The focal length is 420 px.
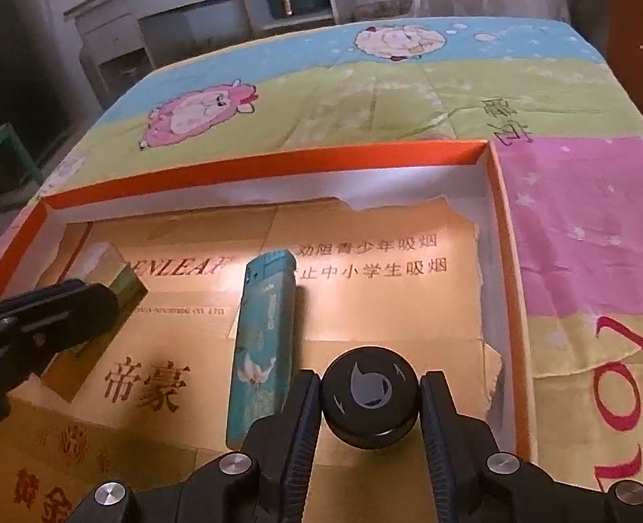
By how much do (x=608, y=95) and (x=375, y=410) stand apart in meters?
0.290

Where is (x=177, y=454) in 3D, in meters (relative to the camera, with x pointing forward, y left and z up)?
(0.144, 0.057, -0.072)

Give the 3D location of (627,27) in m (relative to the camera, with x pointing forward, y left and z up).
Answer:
(0.556, -0.562, 0.458)

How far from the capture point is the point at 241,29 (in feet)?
5.476

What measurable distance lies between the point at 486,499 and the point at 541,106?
0.262m

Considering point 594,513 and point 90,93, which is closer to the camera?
point 594,513

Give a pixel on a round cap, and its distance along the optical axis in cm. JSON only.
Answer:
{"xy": [371, 404], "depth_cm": 11.2}

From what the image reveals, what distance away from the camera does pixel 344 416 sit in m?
0.112

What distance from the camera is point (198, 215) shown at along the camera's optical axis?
240 mm

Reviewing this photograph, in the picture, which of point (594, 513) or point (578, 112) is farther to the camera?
point (578, 112)

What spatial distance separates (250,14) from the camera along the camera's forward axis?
1.388 m

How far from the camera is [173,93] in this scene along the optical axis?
0.413 metres

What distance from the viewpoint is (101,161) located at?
34.7cm

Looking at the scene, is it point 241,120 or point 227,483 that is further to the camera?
point 241,120

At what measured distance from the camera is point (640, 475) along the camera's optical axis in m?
0.099

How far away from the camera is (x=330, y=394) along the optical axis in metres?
0.117

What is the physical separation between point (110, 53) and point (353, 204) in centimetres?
191.0

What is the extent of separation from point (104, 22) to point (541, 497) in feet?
6.621
